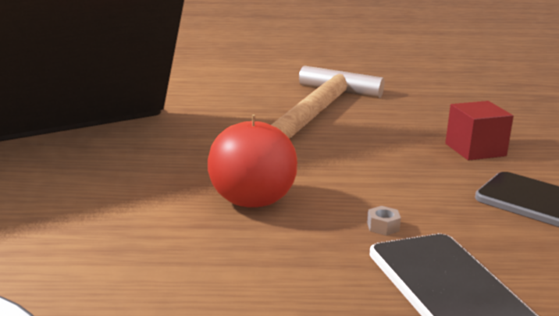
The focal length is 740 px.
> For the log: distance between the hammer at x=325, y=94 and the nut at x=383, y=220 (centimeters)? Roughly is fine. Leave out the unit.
30
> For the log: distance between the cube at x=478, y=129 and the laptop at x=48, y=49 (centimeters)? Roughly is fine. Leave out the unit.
45
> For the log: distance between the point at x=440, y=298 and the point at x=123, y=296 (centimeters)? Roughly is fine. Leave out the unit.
23
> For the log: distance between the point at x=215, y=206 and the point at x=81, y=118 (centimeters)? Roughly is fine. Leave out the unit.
24
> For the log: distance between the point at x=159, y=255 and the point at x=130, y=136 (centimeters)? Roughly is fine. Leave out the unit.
26
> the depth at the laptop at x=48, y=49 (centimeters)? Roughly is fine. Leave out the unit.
74
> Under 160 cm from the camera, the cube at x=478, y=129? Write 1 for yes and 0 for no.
1
